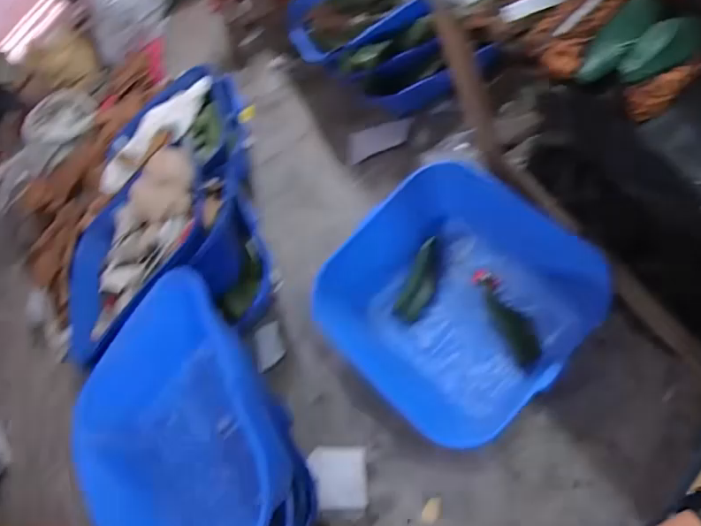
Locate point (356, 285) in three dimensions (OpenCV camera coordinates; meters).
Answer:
(0.015, 0.055, 1.384)

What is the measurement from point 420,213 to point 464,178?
139 mm

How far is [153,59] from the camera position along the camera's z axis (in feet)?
7.771

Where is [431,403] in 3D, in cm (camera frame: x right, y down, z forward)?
(17.3, 31.1, 117.7)

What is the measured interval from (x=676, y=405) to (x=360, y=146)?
1.107 meters

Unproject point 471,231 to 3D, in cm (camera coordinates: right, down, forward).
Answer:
(29.5, -7.6, 130.6)

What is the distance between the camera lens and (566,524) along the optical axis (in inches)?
38.84

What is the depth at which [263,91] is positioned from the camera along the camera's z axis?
1.943 m

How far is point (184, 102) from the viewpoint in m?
1.760

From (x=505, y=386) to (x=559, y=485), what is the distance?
0.249 metres

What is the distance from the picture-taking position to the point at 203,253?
1.182m

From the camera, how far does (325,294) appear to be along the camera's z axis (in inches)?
55.74

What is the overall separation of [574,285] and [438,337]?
34.9cm

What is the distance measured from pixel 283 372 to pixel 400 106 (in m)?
0.789

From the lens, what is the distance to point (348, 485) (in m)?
1.253

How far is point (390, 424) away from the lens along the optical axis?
125.0 centimetres

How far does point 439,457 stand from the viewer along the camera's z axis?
1167 mm
